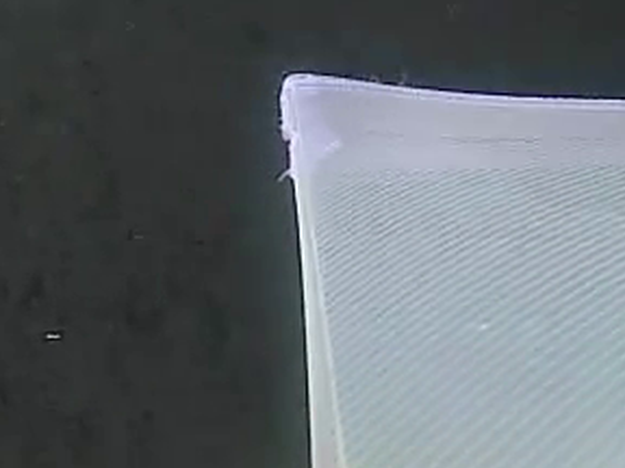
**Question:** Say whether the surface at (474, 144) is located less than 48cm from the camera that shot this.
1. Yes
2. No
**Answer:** 1.

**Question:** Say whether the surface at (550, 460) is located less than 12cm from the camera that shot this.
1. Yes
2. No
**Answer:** 2.

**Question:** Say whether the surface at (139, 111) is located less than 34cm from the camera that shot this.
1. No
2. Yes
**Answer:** 2.

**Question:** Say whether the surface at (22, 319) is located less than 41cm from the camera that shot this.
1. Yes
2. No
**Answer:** 1.

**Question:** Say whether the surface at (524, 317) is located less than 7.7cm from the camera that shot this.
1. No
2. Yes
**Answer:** 1.

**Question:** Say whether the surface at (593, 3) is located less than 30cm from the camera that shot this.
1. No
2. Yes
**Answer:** 2.

